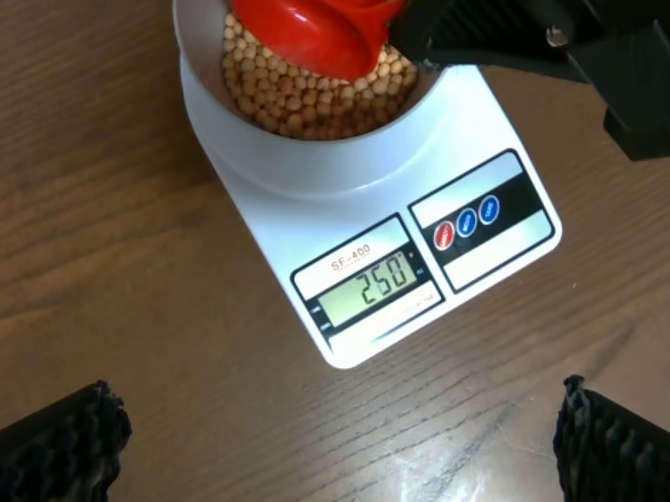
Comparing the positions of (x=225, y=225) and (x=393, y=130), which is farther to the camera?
(x=225, y=225)

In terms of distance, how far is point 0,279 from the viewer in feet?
0.866

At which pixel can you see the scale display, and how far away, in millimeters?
(380, 286), 249 millimeters

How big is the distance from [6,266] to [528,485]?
1.067 ft

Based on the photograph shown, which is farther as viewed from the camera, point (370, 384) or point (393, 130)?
point (370, 384)

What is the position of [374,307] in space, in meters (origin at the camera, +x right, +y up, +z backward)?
(0.022, -0.031, -0.249)

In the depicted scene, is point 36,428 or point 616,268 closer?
point 36,428

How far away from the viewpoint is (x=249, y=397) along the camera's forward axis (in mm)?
263

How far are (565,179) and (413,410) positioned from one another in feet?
0.535

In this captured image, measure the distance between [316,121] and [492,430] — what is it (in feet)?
0.649

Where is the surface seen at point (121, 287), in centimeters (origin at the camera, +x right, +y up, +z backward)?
(-12.2, -2.1, -26.5)

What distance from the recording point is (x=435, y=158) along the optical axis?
0.249m

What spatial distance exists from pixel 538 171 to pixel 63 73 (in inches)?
11.25

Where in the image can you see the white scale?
(369, 222)

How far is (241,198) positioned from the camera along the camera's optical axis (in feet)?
0.798

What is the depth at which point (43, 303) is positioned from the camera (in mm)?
264

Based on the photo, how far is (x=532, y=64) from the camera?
14.0 centimetres

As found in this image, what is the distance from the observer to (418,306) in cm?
25.1

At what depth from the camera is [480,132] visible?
0.823 ft
